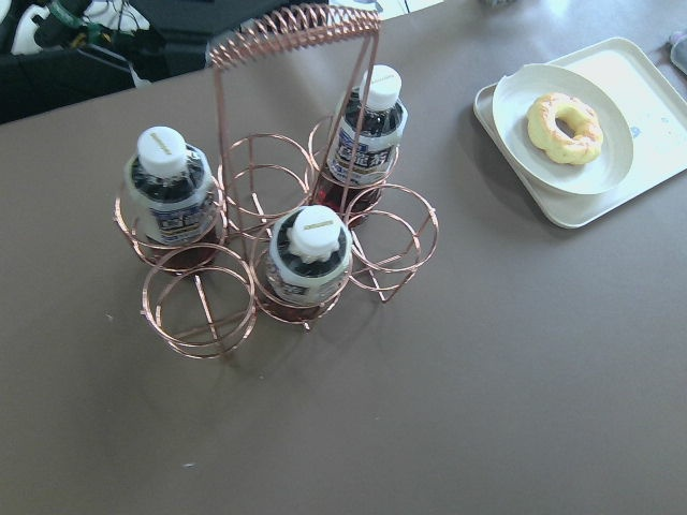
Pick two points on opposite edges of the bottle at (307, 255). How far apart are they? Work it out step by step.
Real size: about 6.8 cm
Opposite edges: (267, 255), (350, 255)
Apparent size = 350 - 267 = 83 px
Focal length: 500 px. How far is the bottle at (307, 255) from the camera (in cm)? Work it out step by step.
Distance from the camera = focal length * real size / apparent size = 500 * 6.8 / 83 = 41.0 cm
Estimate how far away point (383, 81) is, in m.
0.418
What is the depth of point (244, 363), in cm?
50.8
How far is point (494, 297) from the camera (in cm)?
56.8
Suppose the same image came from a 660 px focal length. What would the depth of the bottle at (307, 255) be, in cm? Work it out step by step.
Distance from the camera = focal length * real size / apparent size = 660 * 6.8 / 83 = 54.1 cm
